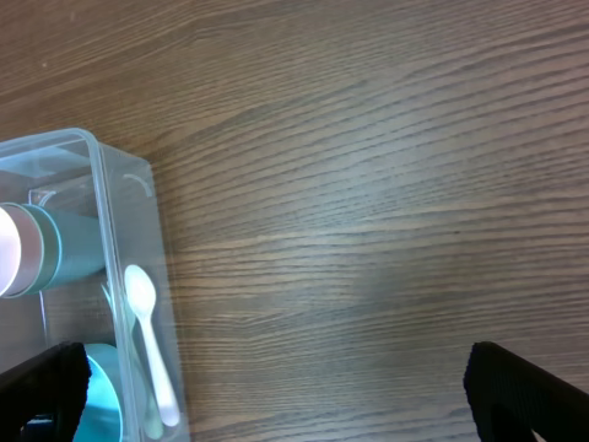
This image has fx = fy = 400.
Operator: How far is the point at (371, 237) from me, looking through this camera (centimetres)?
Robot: Approximately 34.7 cm.
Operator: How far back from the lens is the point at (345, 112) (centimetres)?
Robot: Approximately 35.3 cm.
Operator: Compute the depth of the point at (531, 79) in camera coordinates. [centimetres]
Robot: Approximately 32.2 cm.
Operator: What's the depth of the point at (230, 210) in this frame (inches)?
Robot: Approximately 14.8 in.
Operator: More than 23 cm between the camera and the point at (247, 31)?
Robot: Yes.
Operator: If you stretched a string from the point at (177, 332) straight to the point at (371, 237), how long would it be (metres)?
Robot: Approximately 0.208 m.
